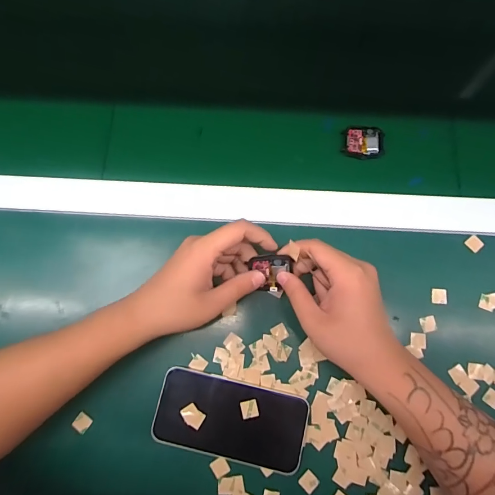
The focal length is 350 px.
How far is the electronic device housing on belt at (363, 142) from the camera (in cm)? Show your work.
Edge pixels: (343, 142), (383, 142)
Actual size across the line of sight ≈ 4.6 cm
Apparent size = 383 − 343 = 40 px
Distance from the camera = focal length × actual size / apparent size = 350 × 4.6 / 40 = 40.2 cm
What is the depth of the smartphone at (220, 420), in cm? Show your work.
Edge pixels: (158, 401), (304, 438)
Actual size across the line of sight ≈ 14.9 cm
Apparent size = √((304 − 158)² + (438 − 401)²) = 151 px
Distance from the camera = focal length × actual size / apparent size = 350 × 14.9 / 151 = 34.5 cm
